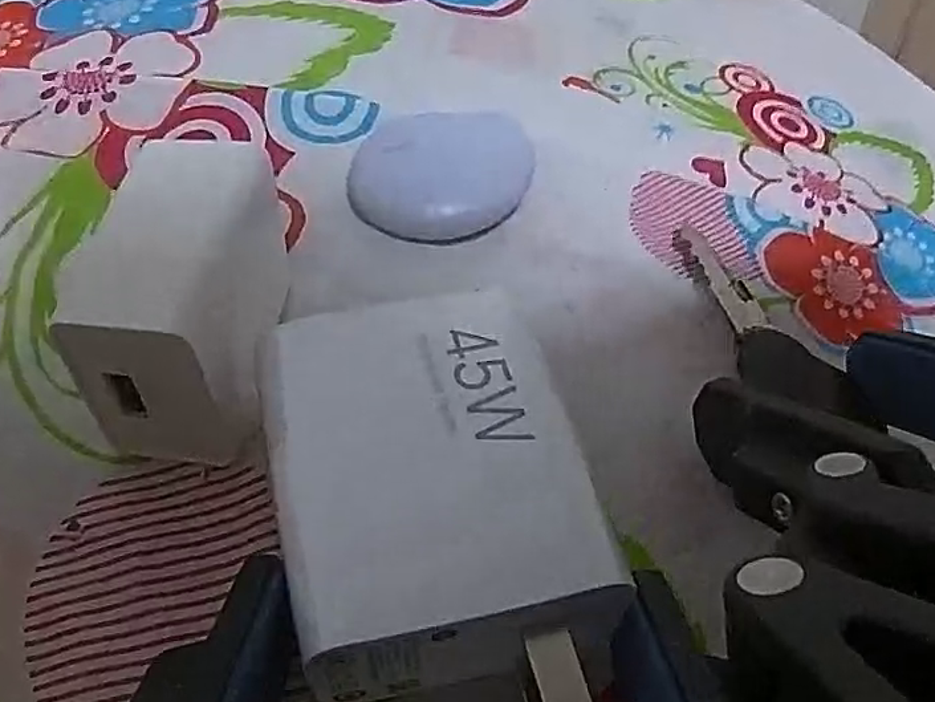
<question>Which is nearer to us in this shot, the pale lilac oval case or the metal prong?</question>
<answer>metal prong</answer>
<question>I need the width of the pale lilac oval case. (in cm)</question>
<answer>4.3</answer>
